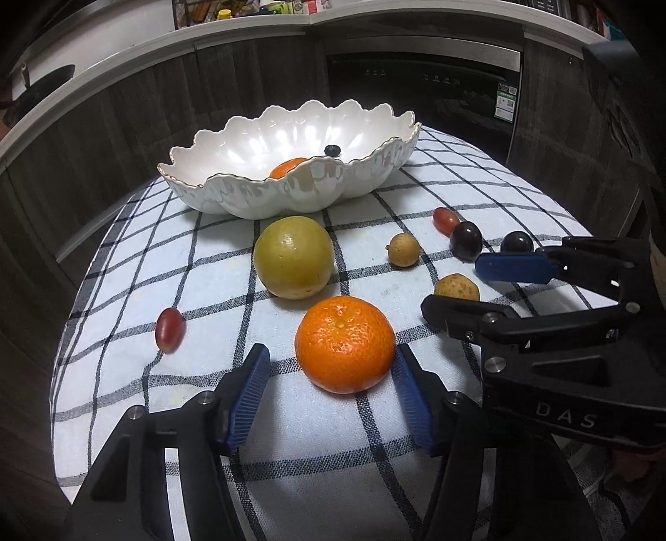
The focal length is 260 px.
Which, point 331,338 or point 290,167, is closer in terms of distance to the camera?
point 331,338

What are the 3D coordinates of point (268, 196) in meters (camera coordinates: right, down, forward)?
(-0.043, -0.060, 0.167)

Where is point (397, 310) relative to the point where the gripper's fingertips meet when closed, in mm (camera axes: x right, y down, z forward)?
(40, -19, 17)

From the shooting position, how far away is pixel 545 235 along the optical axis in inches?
7.02

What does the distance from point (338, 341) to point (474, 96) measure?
2.022 feet

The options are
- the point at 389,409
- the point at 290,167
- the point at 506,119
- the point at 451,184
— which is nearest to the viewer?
the point at 389,409

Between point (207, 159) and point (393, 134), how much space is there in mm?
237

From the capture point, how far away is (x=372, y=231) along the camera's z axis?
0.659 ft

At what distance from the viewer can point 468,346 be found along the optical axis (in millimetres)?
125

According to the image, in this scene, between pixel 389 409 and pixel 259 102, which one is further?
pixel 259 102

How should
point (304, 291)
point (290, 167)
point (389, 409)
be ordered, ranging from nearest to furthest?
point (389, 409)
point (304, 291)
point (290, 167)

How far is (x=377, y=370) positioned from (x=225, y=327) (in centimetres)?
9.7

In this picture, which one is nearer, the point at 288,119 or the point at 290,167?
the point at 290,167

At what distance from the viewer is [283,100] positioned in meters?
0.65

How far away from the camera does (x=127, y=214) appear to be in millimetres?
272

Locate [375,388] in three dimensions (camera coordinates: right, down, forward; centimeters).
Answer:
(2.2, 5.1, 11.5)

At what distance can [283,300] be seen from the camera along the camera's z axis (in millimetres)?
160

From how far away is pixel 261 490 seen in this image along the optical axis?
0.08 meters

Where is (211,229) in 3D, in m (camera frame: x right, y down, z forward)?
(-0.114, -0.051, 0.223)

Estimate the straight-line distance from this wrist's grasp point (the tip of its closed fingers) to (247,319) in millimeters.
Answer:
56

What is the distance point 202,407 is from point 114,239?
30.3cm

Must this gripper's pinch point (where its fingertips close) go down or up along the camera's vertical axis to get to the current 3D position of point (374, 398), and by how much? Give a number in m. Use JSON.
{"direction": "down", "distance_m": 0.020}

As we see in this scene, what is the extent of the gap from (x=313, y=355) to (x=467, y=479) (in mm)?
72

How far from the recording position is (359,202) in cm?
23.3

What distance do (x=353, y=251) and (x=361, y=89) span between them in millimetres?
696

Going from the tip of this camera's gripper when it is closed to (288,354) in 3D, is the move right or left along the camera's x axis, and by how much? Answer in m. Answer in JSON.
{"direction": "left", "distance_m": 0.022}

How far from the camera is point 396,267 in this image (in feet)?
0.56
